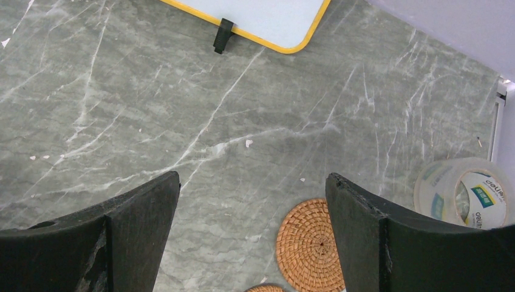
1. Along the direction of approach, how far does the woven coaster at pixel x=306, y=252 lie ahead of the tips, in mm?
15 millimeters.
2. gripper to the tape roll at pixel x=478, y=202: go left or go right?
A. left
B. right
B
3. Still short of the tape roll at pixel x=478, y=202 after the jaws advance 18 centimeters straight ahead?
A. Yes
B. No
B
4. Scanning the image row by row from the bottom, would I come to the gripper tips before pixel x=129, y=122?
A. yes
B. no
A
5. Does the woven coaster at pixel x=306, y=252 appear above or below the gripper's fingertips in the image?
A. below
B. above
A
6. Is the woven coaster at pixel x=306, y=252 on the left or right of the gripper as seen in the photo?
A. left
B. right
B
